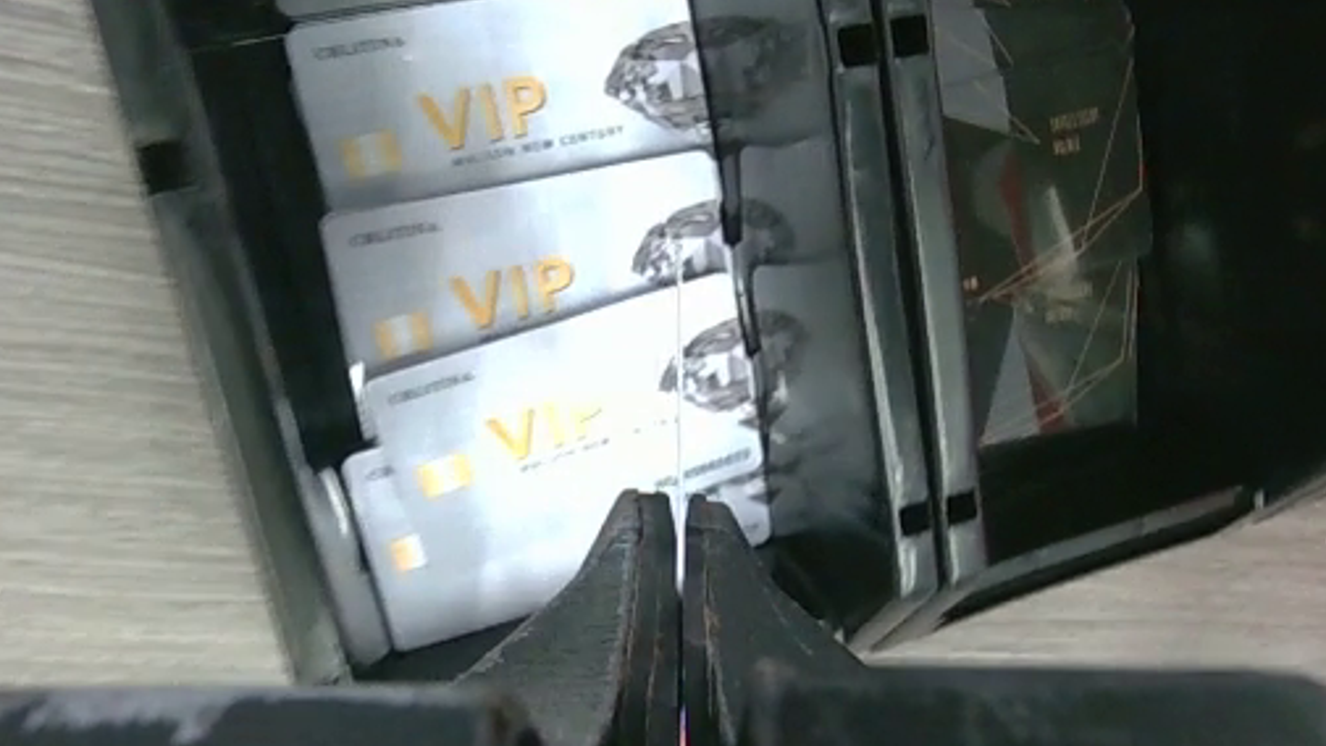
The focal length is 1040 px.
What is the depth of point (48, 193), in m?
0.214
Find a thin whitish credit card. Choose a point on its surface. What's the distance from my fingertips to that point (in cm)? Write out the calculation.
Where the fingertips would meet: at (675, 523), depth ≈ 14.9 cm
Thin whitish credit card: at (513, 437), depth ≈ 23.6 cm
Ahead = object depth − fingertip depth = 23.6 − 14.9 = 8.7 cm
Right of the fingertips ≈ -3.9 cm
Down from the fingertips ≈ -0.9 cm
Total distance = √(ahead² + right² + down²) = √(8.7² + (-3.9)² + (-0.9)²) = 9.6 cm
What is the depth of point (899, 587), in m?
0.206
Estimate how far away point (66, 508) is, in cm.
22.7
